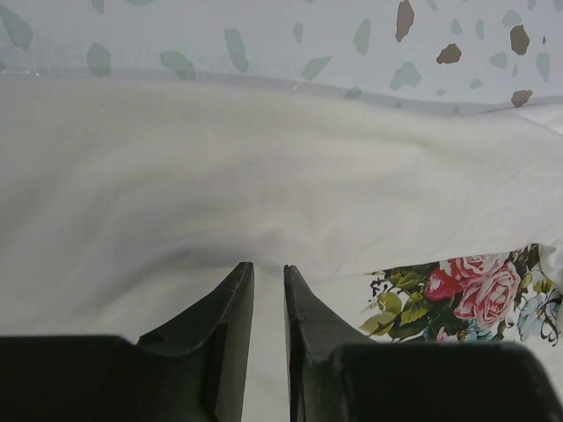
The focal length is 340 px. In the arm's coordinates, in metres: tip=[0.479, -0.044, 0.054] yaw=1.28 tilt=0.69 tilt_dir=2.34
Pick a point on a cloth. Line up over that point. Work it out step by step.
Cloth: pixel (142, 186)
Where the gripper would land: (243, 241)
Offset right in the picture: about -0.047 m
Offset up in the picture: about 0.033 m
Picture right, in the arm's axes = (cos(yaw), sin(yaw)) = (cos(1.28), sin(1.28)) = (0.287, 0.958)
Picture up, in the arm's axes = (-sin(yaw), cos(yaw)) = (-0.958, 0.287)
Move = offset right * picture right + offset up * picture up = -0.047 * (0.287, 0.958) + 0.033 * (-0.958, 0.287) = (-0.045, -0.036) m
Target = tip + move = (0.479, -0.044) + (-0.045, -0.036) = (0.434, -0.080) m
Distance to move = sqrt((-0.045)^2 + (-0.036)^2) = 0.058 m
Lined up before the move (within 0.02 m)? 0.058 >= 0.02, so no
